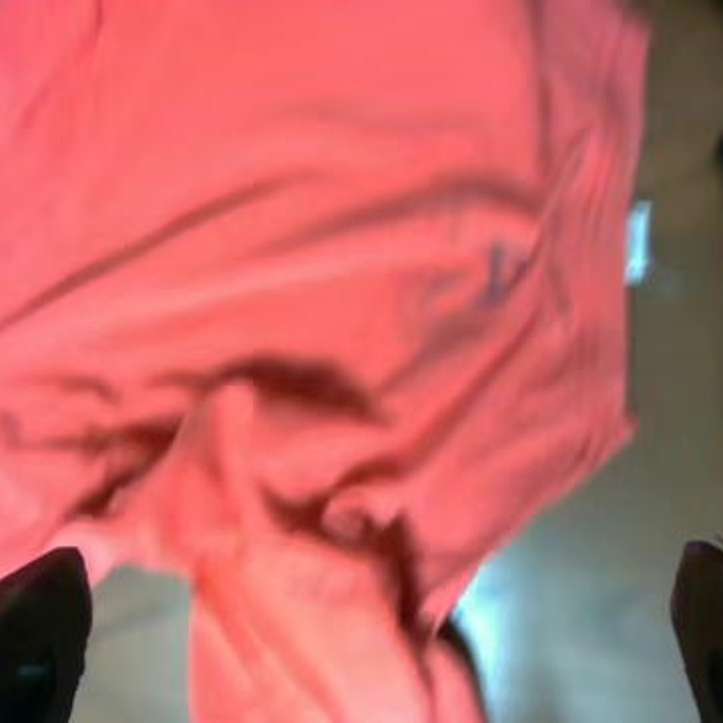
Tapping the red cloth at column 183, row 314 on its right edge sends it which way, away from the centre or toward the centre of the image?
Away from the centre
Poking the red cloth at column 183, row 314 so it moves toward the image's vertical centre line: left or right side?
Left
